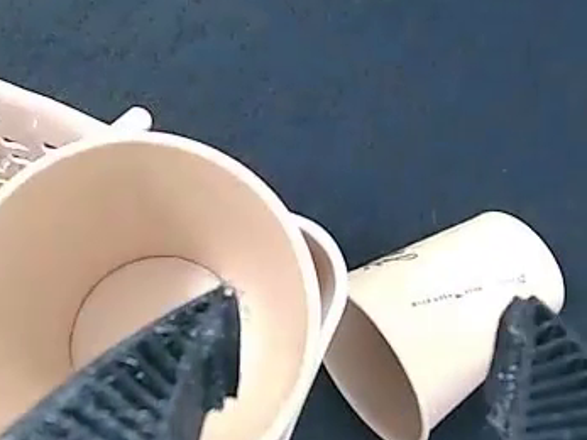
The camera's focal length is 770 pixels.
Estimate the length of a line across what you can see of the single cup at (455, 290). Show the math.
Actual span ≈ 10.4 cm
Endpoints: (347, 399), (524, 222)
Apparent span = √((524 − 347)² + (399 − 222)²) = 250 px
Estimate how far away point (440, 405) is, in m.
0.280
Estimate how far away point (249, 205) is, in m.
0.175
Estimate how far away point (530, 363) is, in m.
0.110
